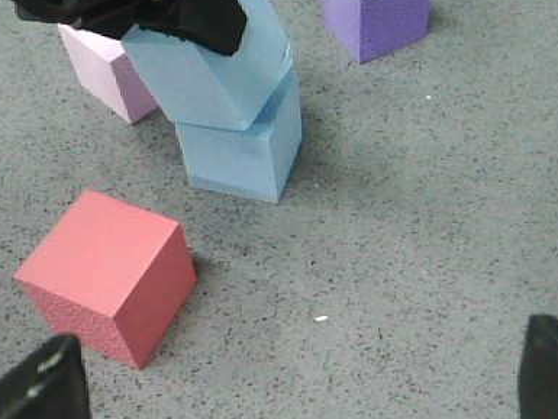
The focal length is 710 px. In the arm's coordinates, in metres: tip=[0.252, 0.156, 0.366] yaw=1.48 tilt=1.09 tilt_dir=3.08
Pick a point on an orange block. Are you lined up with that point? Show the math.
Orange block: pixel (109, 279)
Where the gripper would land if lowered vertically: below the picture
Offset right in the picture ≈ -0.110 m
Offset up in the picture ≈ 0.148 m
Picture right, in the arm's axes = (cos(yaw), sin(yaw)) = (cos(1.48), sin(1.48)) = (0.091, 0.996)
Picture up, in the arm's axes = (-sin(yaw), cos(yaw)) = (-0.996, 0.091)
Move = offset right · picture right + offset up · picture up = -0.110 · (0.091, 0.996) + 0.148 · (-0.996, 0.091) = (-0.157, -0.096) m
Target = tip + move = (0.252, 0.156) + (-0.157, -0.096) = (0.095, 0.060) m
Length of the move = √((-0.157)² + (-0.096)²) = 0.184 m
Lined up (within 0.02 m)? 0.184 ≥ 0.02, so no
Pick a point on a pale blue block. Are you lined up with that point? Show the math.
Pale blue block: pixel (203, 87)
Where the gripper would land if lowered vertically: below the picture
Offset right in the picture ≈ -0.060 m
Offset up in the picture ≈ 0.224 m
Picture right, in the arm's axes = (cos(yaw), sin(yaw)) = (cos(1.48), sin(1.48)) = (0.091, 0.996)
Picture up, in the arm's axes = (-sin(yaw), cos(yaw)) = (-0.996, 0.091)
Move = offset right · picture right + offset up · picture up = -0.060 · (0.091, 0.996) + 0.224 · (-0.996, 0.091) = (-0.229, -0.039) m
Target = tip + move = (0.252, 0.156) + (-0.229, -0.039) = (0.023, 0.117) m
Length of the move = √((-0.229)² + (-0.039)²) = 0.232 m
Lined up (within 0.02 m)? 0.232 ≥ 0.02, so no
